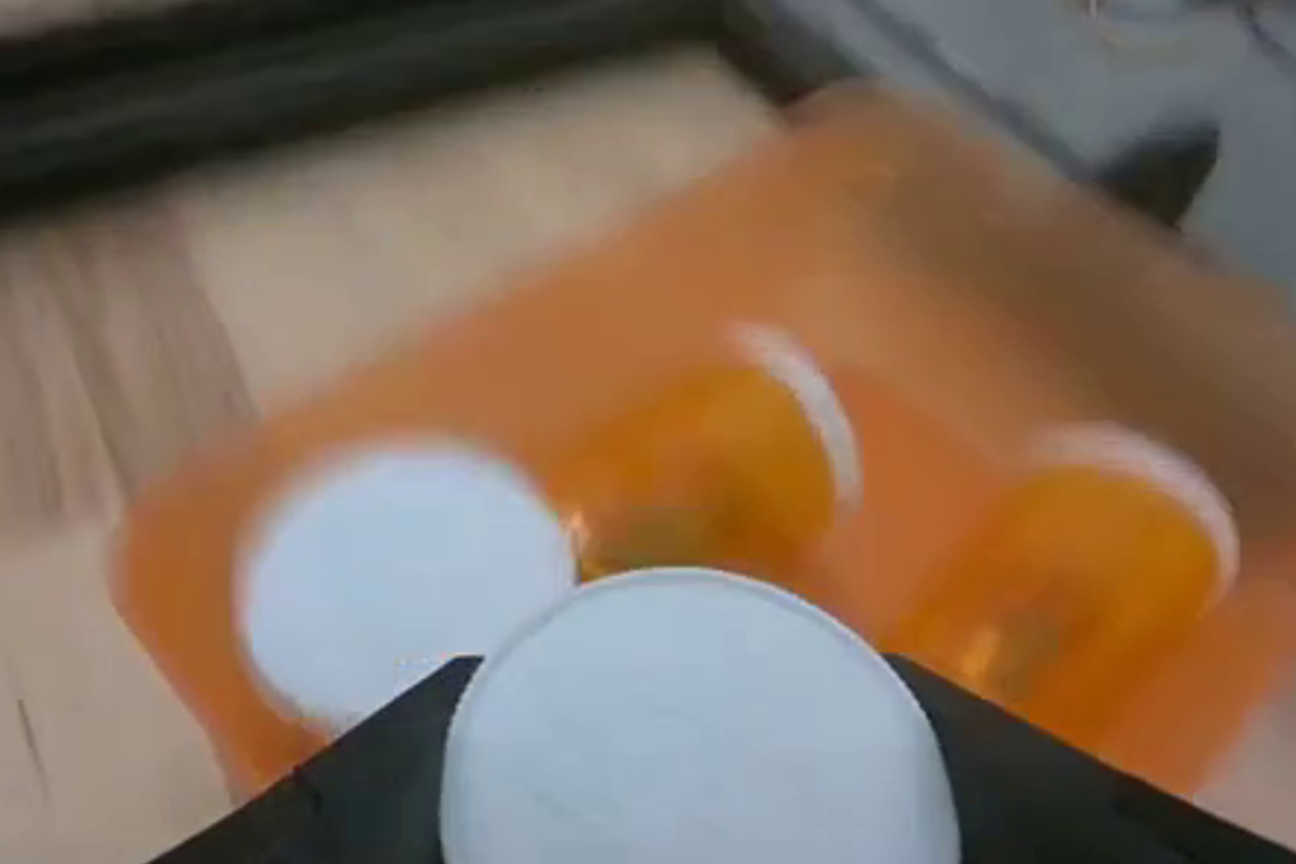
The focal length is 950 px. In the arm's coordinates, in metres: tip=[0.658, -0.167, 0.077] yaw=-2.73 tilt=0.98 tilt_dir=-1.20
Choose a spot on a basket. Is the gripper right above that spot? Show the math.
Basket: pixel (1232, 377)
Where the gripper would land: (678, 688)
Error right in the picture: about 0.168 m
Error up in the picture: about 0.132 m
Picture right, in the arm's axes = (cos(yaw), sin(yaw)) = (cos(-2.73), sin(-2.73)) = (-0.916, -0.400)
Picture up, in the arm's axes = (-sin(yaw), cos(yaw)) = (0.400, -0.916)
Move = error right * picture right + error up * picture up = 0.168 * (-0.916, -0.400) + 0.132 * (0.400, -0.916) = (-0.101, -0.188) m
Goal = tip + move = (0.658, -0.167) + (-0.101, -0.188) = (0.557, -0.355) m
Length of the move = sqrt((-0.101)^2 + (-0.188)^2) = 0.213 m
Lined up (within 0.02 m)? 0.213 >= 0.02, so no
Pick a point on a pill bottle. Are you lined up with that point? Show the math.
Pill bottle: pixel (703, 803)
Where the gripper would land: (678, 688)
Error right in the picture: about -0.002 m
Error up in the picture: about -0.021 m
Picture right, in the arm's axes = (cos(yaw), sin(yaw)) = (cos(-2.73), sin(-2.73)) = (-0.916, -0.400)
Picture up, in the arm's axes = (-sin(yaw), cos(yaw)) = (0.400, -0.916)
Move = error right * picture right + error up * picture up = -0.002 * (-0.916, -0.400) + (-0.021) * (0.400, -0.916) = (-0.007, 0.020) m
Goal = tip + move = (0.658, -0.167) + (-0.007, 0.020) = (0.651, -0.147) m
Length of the move = sqrt((-0.007)^2 + 0.020^2) = 0.021 m
Lined up (within 0.02 m)? 0.021 >= 0.02, so no
